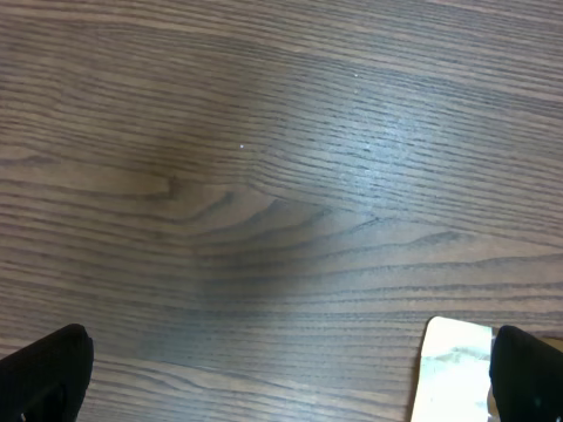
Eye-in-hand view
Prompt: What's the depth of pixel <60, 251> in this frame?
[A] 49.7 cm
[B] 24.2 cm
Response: [B] 24.2 cm

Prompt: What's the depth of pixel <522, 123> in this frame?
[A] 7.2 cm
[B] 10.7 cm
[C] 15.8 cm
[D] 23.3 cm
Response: [D] 23.3 cm

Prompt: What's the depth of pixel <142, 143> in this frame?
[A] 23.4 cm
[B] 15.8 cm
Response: [A] 23.4 cm

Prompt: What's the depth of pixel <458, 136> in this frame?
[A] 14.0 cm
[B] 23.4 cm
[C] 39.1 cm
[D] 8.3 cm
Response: [B] 23.4 cm

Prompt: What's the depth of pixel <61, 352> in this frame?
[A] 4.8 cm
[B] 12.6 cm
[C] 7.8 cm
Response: [C] 7.8 cm

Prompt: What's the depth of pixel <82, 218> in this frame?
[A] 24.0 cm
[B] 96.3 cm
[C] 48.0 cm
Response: [A] 24.0 cm

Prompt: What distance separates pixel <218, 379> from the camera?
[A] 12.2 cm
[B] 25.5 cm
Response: [B] 25.5 cm

